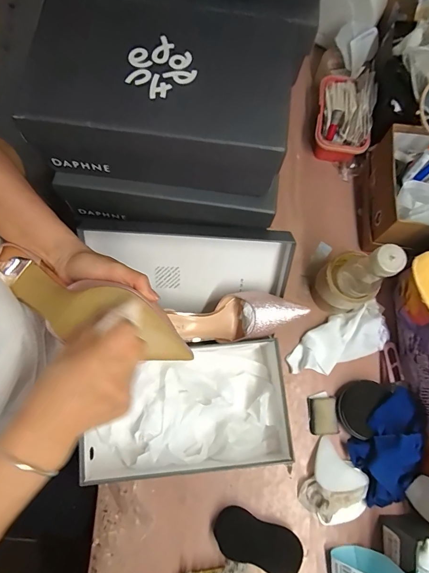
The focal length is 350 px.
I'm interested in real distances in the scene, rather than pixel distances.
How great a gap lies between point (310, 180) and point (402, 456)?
53.5 cm

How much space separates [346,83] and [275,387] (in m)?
0.60

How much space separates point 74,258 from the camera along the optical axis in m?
0.36

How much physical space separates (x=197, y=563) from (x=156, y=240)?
489 mm

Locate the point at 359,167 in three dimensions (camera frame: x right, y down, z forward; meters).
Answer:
(0.280, -0.228, 0.703)

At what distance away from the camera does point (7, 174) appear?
36.7cm

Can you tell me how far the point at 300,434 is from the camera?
557 mm

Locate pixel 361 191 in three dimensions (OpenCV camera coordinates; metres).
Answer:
(0.283, -0.180, 0.695)

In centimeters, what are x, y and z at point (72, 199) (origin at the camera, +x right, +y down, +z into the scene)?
(-20.5, -12.3, 50.3)

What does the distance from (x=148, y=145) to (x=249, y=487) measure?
1.694 feet

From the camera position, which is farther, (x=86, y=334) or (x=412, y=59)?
(x=412, y=59)

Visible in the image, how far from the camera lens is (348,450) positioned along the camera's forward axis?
54.8 cm

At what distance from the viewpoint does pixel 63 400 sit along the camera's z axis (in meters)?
0.27

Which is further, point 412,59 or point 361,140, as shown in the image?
point 361,140

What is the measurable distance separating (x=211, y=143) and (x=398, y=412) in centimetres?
48.0

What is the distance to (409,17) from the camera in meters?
0.69

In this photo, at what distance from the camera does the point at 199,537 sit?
0.50m

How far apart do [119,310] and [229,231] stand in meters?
0.25

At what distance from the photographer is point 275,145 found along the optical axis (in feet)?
1.28

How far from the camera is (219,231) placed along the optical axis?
51.4 centimetres

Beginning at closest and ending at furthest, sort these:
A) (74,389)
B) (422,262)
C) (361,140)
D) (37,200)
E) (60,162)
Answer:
1. (74,389)
2. (37,200)
3. (60,162)
4. (422,262)
5. (361,140)

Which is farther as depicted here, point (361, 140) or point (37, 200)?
point (361, 140)

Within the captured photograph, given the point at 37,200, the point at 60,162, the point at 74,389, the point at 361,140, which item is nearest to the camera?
the point at 74,389
